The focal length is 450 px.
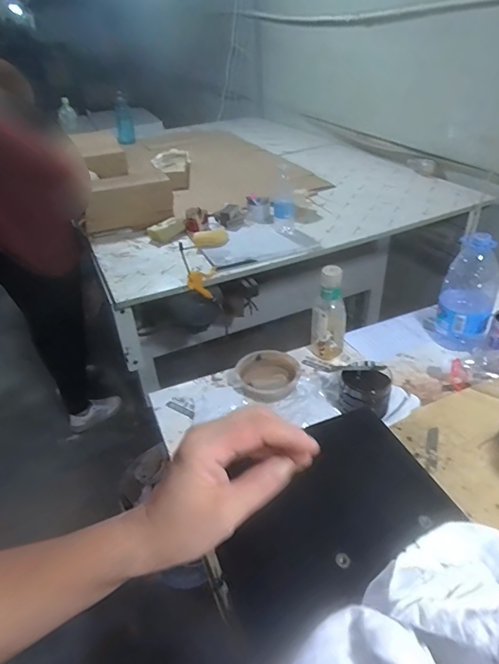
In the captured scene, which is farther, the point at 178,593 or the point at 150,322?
the point at 150,322

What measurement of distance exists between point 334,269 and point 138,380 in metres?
1.727

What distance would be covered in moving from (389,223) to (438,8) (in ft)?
3.406

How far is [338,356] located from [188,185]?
130.9cm

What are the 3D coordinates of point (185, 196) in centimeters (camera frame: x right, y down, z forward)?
(-27.1, -58.0, 191.3)

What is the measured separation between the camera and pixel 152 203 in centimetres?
168.3

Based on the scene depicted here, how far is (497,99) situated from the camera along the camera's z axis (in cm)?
151.3

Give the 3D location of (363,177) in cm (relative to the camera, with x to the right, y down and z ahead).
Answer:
(50.1, -68.1, 198.1)

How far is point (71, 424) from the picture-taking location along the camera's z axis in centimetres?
227.9

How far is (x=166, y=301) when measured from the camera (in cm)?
153.7

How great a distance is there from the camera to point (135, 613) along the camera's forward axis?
1.450m

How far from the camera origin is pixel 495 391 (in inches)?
33.79

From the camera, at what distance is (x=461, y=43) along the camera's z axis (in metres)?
1.872

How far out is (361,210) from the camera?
1691mm

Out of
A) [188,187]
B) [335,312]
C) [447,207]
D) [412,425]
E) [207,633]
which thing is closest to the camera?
[412,425]

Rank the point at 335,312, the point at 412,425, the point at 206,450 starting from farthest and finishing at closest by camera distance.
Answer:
the point at 335,312, the point at 412,425, the point at 206,450

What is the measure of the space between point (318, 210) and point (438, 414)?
1.081 meters

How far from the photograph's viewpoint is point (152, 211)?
168.9 centimetres

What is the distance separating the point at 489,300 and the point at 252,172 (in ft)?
4.278

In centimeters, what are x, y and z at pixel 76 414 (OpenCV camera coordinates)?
(-87.3, 41.6, 226.0)

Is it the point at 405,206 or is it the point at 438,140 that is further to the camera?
the point at 438,140

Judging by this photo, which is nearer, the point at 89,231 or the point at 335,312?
the point at 335,312

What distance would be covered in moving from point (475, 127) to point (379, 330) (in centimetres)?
100.9
